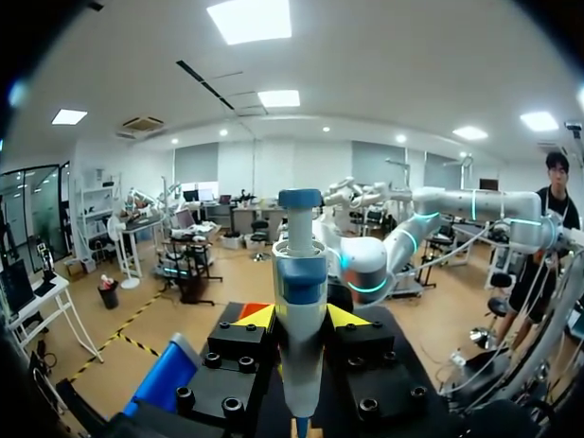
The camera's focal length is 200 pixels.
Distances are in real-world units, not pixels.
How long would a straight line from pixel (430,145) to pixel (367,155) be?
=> ~1.80 m
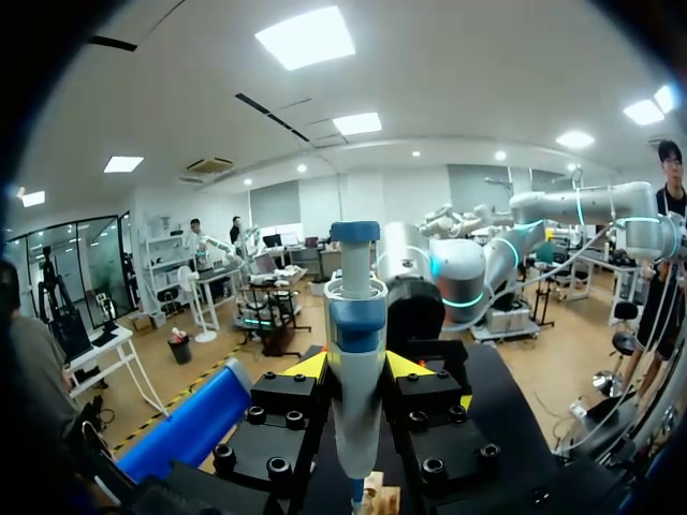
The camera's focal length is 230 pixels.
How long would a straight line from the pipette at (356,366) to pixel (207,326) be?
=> ~3.44 m
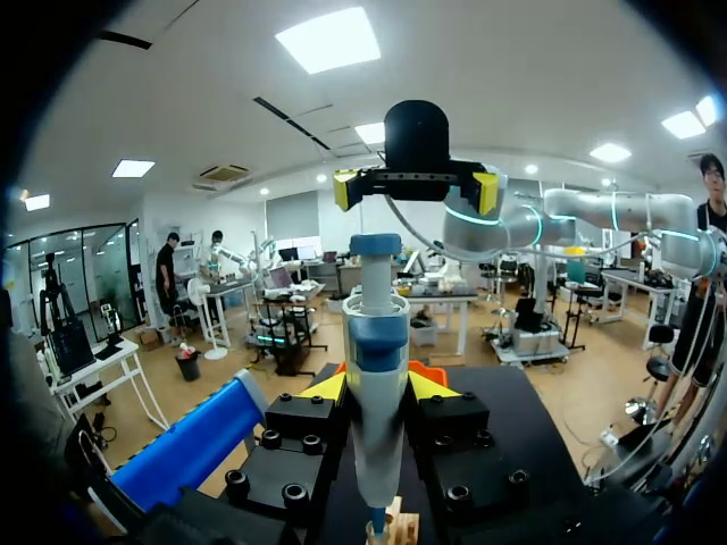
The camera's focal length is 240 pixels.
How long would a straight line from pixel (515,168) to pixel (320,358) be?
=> ~4.65 m
